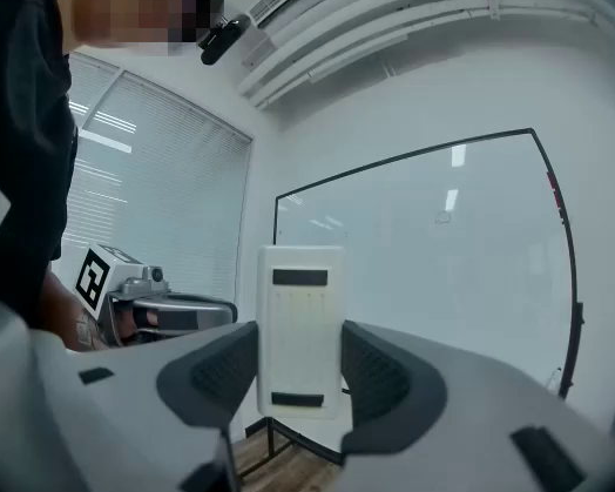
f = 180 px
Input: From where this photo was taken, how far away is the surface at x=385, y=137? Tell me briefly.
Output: The estimated depth of the surface at x=385, y=137 from the camera is 953 millimeters.
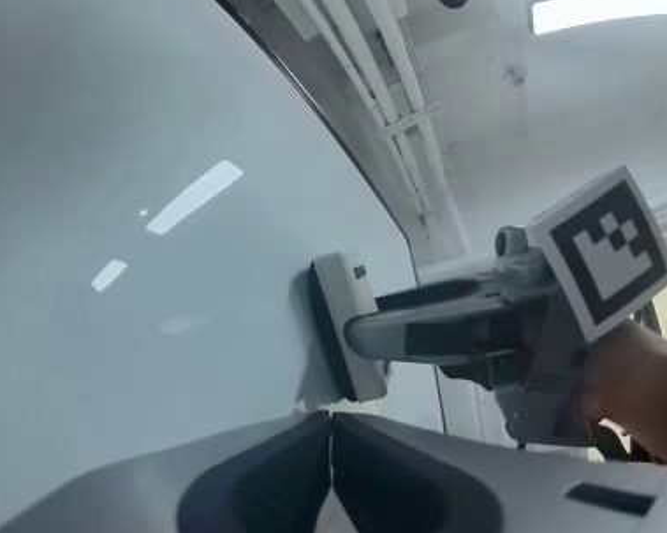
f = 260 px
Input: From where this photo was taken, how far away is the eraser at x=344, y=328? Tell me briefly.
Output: The estimated depth of the eraser at x=344, y=328 from the camera is 175 millimeters.
